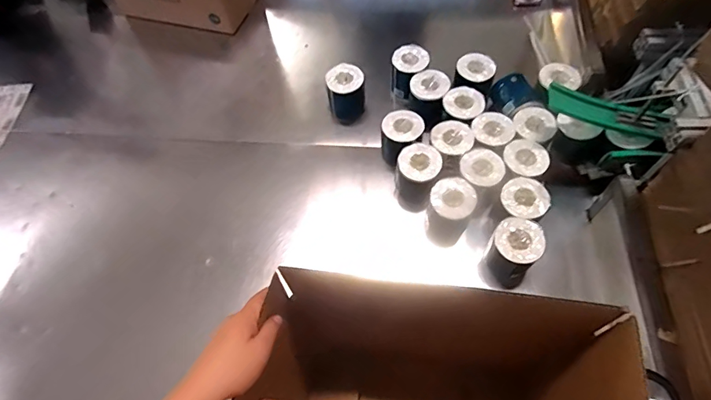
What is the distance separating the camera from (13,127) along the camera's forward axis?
112.0cm

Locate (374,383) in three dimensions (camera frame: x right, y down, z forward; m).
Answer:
(0.035, 0.336, 0.774)

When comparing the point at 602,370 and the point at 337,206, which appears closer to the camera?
the point at 602,370

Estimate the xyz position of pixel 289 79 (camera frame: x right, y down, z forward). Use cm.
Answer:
(-18.3, -33.7, 118.3)

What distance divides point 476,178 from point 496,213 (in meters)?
0.126

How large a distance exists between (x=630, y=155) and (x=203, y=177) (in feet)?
3.086

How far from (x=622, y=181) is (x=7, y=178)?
1.403 m

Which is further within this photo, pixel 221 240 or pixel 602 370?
pixel 221 240

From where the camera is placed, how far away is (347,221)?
101.3 cm

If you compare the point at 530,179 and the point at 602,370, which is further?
the point at 530,179

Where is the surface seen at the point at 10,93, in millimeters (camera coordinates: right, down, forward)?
(-949, -292, 1165)

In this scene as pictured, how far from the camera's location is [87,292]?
3.120 ft

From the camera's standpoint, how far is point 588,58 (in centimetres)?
97.5

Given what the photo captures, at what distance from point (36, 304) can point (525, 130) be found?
44.69 inches

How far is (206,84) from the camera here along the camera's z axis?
3.858 ft

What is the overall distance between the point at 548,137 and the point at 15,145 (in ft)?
4.320

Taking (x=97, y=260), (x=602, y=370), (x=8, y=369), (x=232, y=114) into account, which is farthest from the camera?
(x=232, y=114)

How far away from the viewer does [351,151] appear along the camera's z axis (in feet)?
3.387

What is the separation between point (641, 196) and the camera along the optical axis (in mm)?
770

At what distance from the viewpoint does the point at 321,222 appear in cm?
100.2

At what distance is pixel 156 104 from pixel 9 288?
0.571 m

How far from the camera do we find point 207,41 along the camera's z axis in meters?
1.278

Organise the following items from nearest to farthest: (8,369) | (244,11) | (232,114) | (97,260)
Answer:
1. (8,369)
2. (97,260)
3. (232,114)
4. (244,11)
